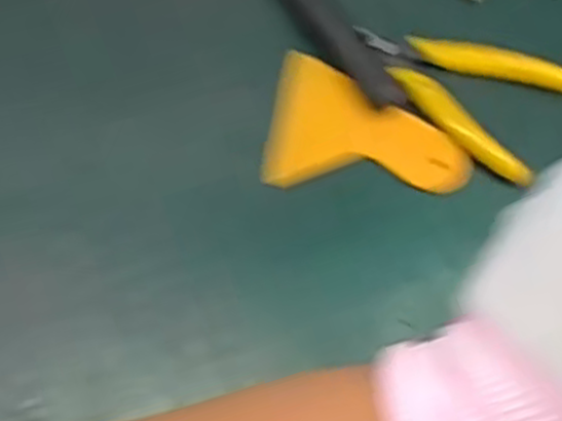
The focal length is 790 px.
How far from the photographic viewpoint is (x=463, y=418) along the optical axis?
18.2 cm

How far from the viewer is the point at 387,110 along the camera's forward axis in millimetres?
444

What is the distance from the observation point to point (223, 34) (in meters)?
0.470

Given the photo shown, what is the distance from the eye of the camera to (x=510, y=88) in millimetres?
462

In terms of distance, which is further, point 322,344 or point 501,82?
point 501,82

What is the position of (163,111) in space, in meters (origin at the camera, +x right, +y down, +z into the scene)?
(-0.067, -0.057, 0.455)

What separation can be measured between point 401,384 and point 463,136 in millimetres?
262

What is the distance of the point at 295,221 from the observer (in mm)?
420

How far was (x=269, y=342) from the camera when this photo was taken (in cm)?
39.5

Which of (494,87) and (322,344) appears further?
(494,87)

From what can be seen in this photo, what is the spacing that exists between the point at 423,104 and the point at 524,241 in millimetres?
246

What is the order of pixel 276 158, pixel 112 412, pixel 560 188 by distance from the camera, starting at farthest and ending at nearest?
pixel 276 158
pixel 112 412
pixel 560 188

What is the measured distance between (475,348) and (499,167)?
0.816ft

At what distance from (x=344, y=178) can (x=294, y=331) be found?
0.089 m

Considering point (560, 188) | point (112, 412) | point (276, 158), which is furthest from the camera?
point (276, 158)

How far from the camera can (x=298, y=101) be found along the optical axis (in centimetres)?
44.6

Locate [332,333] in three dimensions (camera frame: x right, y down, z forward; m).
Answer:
(0.026, 0.061, 0.394)

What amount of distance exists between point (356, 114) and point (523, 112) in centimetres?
10.3

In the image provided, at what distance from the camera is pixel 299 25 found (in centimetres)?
46.5

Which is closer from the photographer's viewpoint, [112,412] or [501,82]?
[112,412]

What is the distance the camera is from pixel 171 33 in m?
0.476

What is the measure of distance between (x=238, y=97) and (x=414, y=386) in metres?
0.287

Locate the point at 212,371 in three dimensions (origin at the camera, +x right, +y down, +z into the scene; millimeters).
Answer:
(-34, 79, 389)
